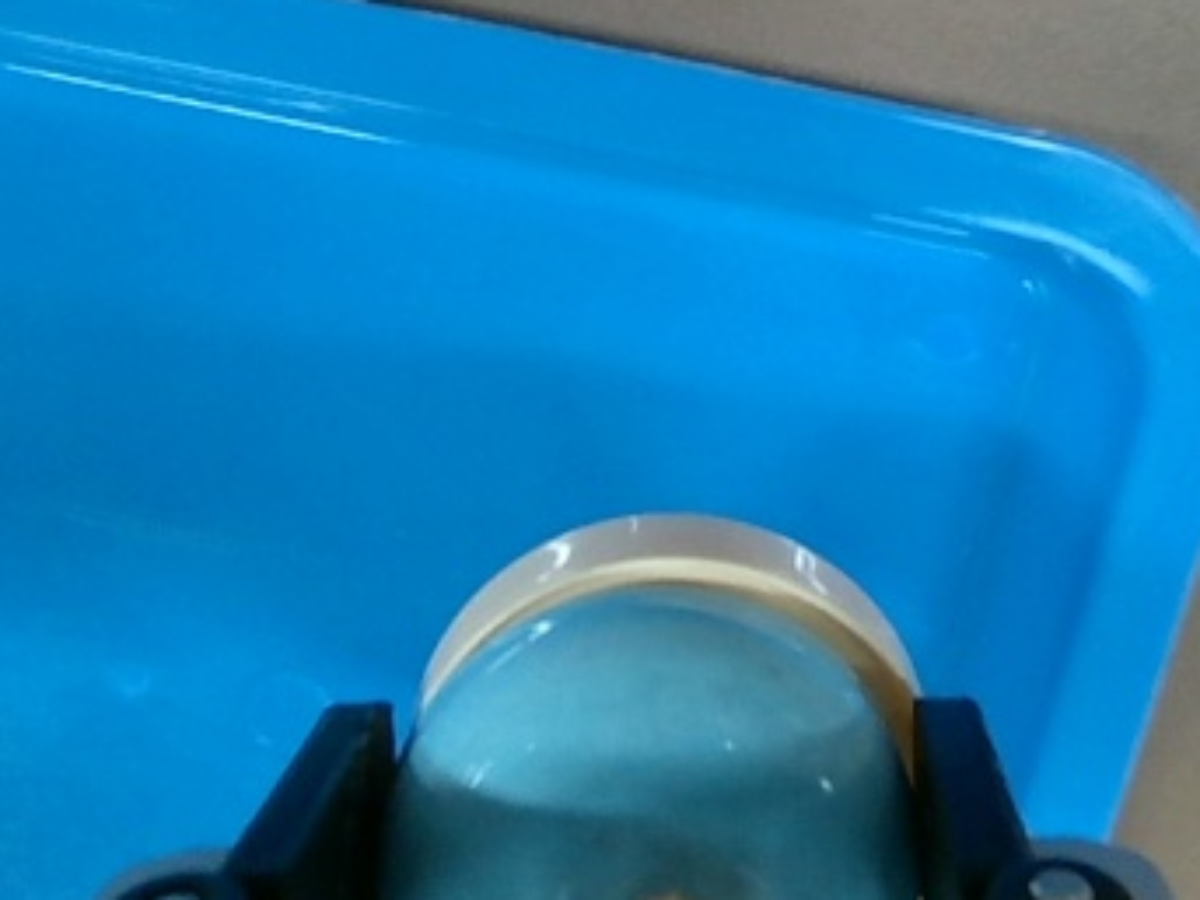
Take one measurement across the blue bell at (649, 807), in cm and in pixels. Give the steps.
Actual span ≈ 5.3 cm
Edge pixels: (393, 807), (918, 807)
Span in the image = 918 - 393 = 525 px
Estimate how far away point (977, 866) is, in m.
0.120
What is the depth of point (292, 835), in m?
0.125
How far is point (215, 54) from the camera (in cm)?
18.0
